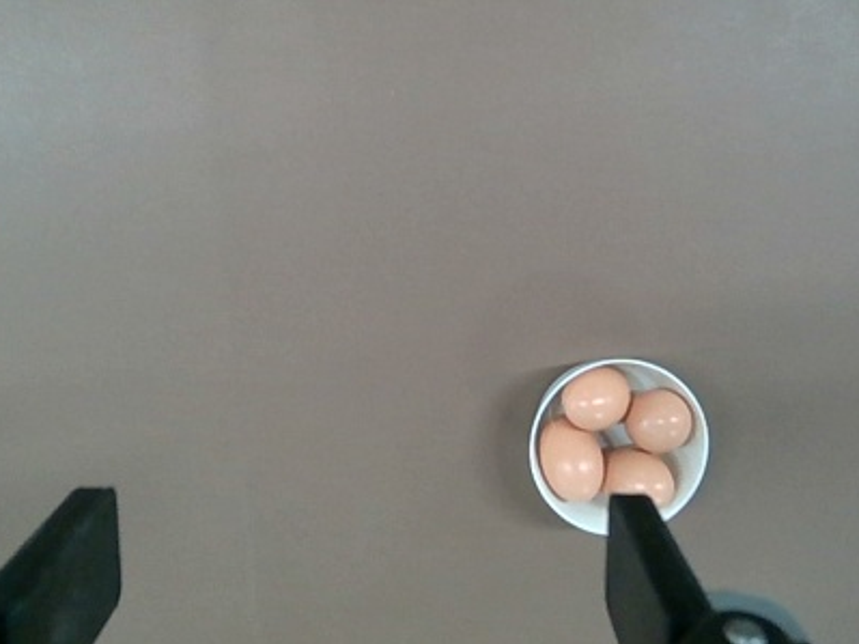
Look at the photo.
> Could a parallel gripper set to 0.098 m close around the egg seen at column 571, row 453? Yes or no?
yes
